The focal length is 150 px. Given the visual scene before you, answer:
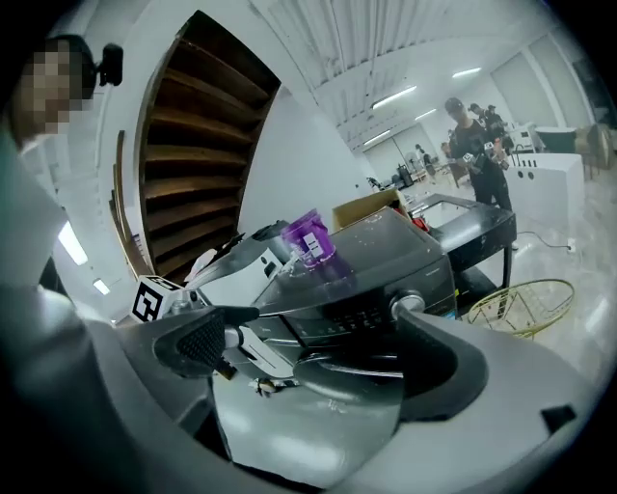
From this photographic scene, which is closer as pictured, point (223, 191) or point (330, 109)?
point (223, 191)

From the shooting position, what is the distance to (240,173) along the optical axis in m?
1.623

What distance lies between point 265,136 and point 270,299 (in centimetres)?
175.4

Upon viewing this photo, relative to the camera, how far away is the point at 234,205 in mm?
1737

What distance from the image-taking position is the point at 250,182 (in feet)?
5.485

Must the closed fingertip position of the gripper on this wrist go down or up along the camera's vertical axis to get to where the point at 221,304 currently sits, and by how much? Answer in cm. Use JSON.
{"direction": "down", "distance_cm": 26.0}

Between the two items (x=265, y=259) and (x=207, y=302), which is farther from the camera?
(x=265, y=259)

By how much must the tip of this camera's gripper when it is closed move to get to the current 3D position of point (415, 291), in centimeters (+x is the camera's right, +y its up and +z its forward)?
(19.5, -3.3, 11.1)

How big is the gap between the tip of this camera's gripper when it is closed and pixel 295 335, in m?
0.311

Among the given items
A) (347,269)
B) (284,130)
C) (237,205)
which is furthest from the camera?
(237,205)

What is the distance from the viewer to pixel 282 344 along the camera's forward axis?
40.1 cm

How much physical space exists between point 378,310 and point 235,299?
66.0cm

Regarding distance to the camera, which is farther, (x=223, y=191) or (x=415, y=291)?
(x=223, y=191)

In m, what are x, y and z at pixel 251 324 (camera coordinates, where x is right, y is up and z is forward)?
(-0.191, -0.267, 0.425)

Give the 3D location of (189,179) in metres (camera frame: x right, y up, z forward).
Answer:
(-1.082, 0.573, 1.034)

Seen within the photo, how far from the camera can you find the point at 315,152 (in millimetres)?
1423

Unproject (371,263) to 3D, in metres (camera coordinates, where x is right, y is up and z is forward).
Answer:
(0.143, -0.047, 0.318)

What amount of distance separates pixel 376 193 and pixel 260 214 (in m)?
1.379

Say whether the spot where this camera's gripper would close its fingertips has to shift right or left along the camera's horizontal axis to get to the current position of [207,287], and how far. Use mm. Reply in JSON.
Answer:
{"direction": "left", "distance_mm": 510}

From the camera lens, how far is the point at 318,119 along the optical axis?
1.414m

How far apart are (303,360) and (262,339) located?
17.1 cm

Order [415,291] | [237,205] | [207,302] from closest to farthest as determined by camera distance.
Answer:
1. [415,291]
2. [207,302]
3. [237,205]

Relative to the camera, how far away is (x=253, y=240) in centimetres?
89.7

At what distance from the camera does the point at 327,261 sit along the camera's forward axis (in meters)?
0.479

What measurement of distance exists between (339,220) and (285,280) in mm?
724

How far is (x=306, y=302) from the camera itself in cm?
32.7

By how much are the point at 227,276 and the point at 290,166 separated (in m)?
1.356
